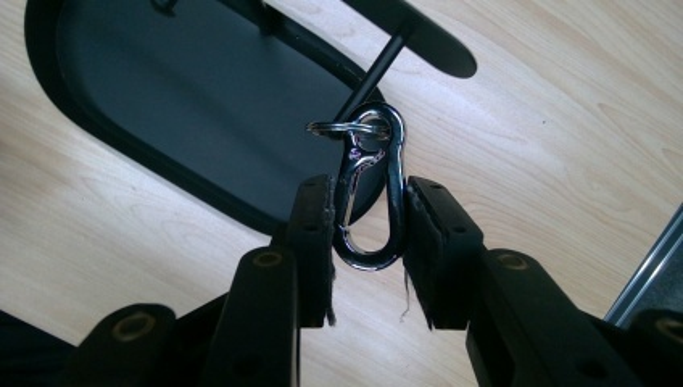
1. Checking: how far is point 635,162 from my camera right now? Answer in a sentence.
I'd estimate 0.319 metres.
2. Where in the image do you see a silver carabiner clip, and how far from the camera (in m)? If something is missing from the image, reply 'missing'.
371,200, 0.307 metres
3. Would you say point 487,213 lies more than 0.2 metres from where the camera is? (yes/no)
yes
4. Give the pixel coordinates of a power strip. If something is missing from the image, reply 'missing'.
missing
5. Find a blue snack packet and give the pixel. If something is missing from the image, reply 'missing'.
missing
